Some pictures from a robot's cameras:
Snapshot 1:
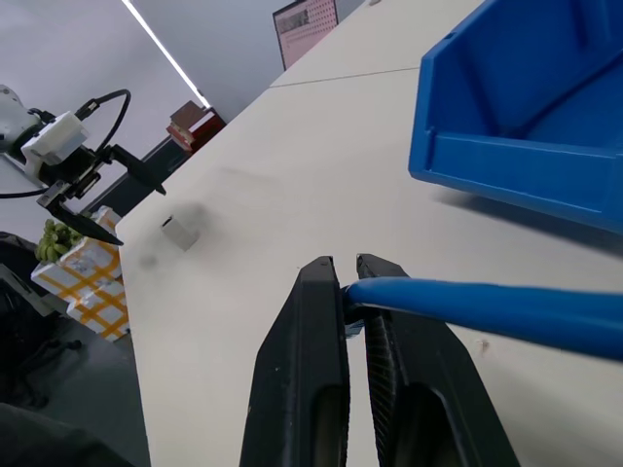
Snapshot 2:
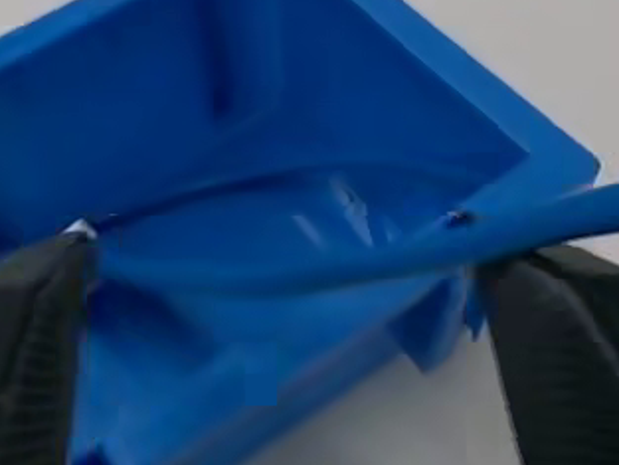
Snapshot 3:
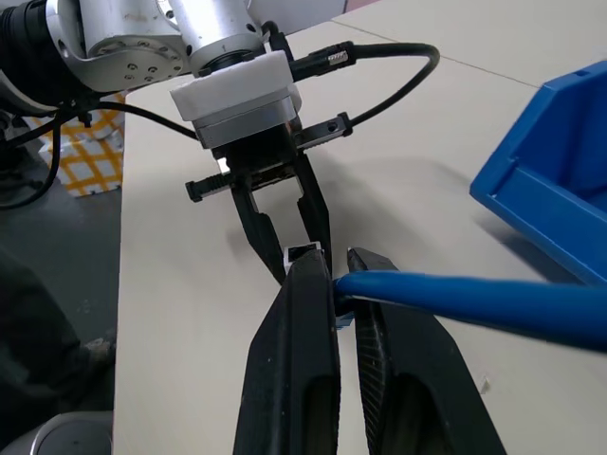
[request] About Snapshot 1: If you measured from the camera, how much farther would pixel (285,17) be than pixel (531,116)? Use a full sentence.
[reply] The depth of pixel (285,17) minus the depth of pixel (531,116) comes out to 0.730 m.
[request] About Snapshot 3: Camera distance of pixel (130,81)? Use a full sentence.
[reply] Along the camera's viewing axis, pixel (130,81) is 0.228 m out.
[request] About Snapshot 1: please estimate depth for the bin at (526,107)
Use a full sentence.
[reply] Relative to the camera, the bin at (526,107) sits at a depth of 0.204 m.
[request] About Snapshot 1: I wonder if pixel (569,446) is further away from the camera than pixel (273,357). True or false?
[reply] true
